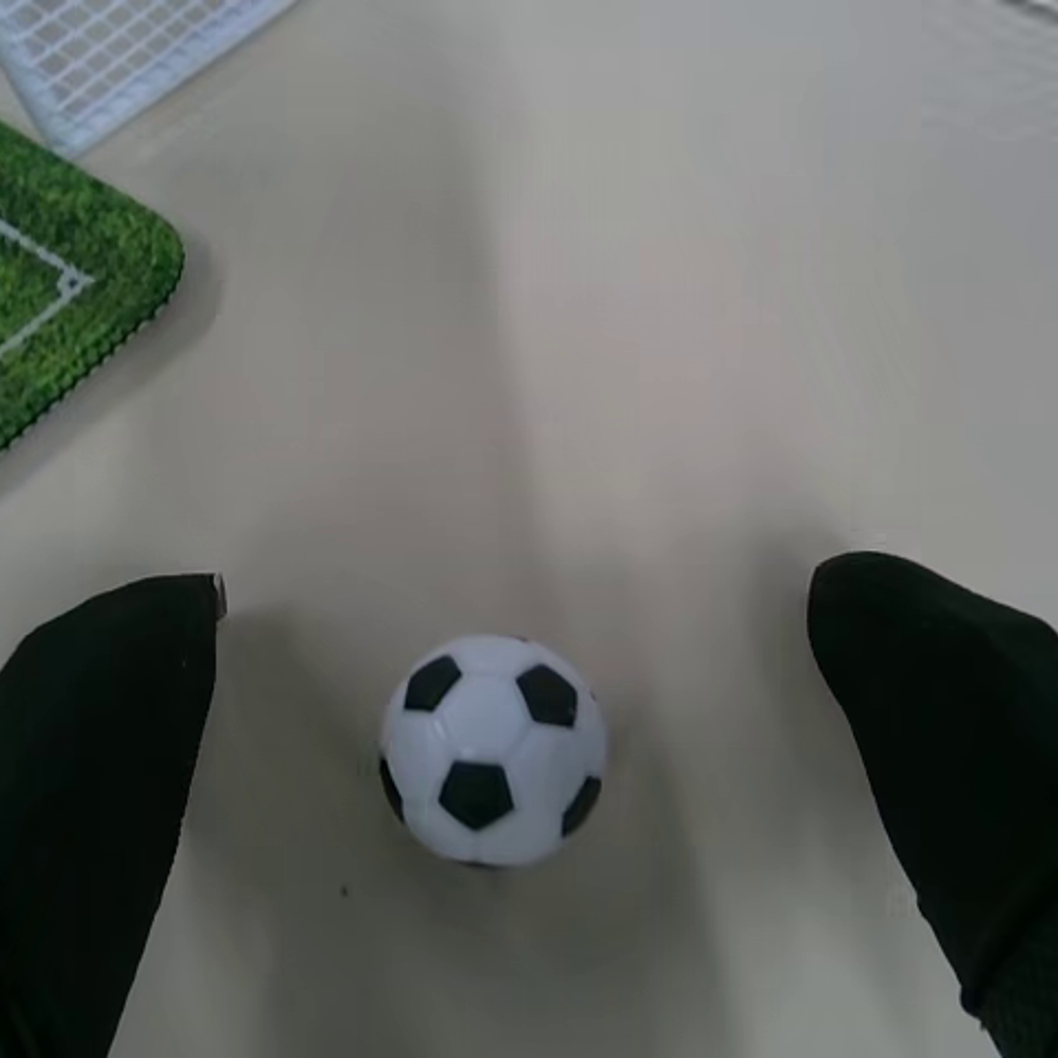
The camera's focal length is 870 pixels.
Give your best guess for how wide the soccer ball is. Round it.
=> 1 inch
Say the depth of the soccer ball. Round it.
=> 3 inches
